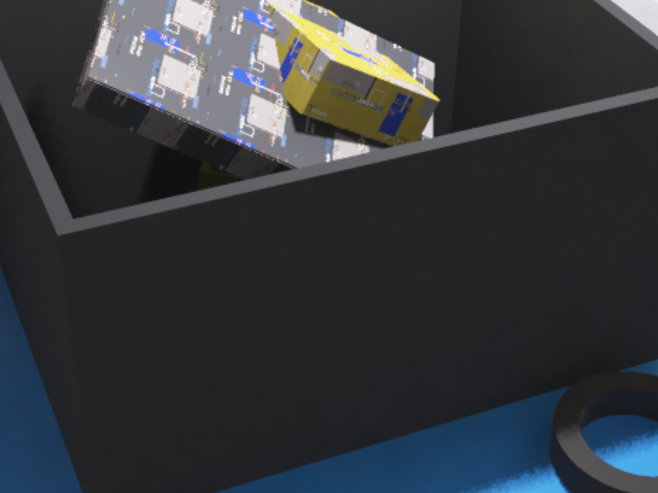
(1) The box seen at <348, 83> is how far from the camera? Round it.
Solution: 79 cm.
(2) how about the spot at <230, 267>, is it farther than 30 cm from the camera
True or false?
Solution: True.
(3) From where this photo was taken, how far away is the spot at <400, 372>? Round it.
Solution: 81 cm.
(4) Order the spot at <390, 311> and the spot at <196, 212> by distance to the camera: which is closest?
Solution: The spot at <196, 212>.
(5) What's the range from the camera to the spot at <620, 385>? Round it.
Solution: 86 cm.
